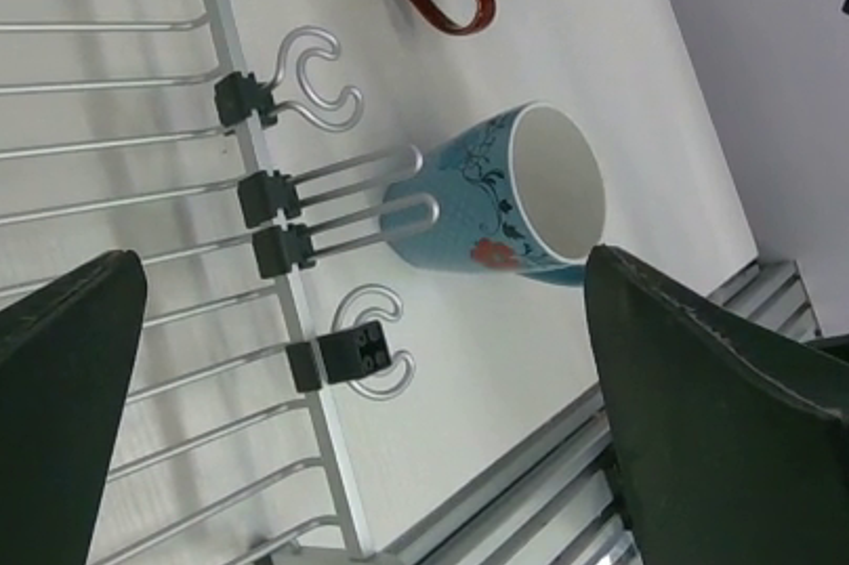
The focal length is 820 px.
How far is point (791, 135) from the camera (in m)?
0.80
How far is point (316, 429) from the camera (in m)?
0.32
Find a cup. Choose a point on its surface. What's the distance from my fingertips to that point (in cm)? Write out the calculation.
Where the fingertips would meet: at (360, 268), depth ≈ 14.9 cm
Cup: at (492, 223), depth ≈ 39.2 cm
Forward = object depth - fingertip depth = 39.2 - 14.9 = 24.3 cm
Right of the fingertips ≈ 6.5 cm
Down from the fingertips ≈ 1.0 cm
Total distance = sqrt(forward^2 + right^2 + down^2) = sqrt(24.3^2 + 6.5^2 + 1.0^2) = 25.2 cm
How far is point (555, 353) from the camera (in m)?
0.54
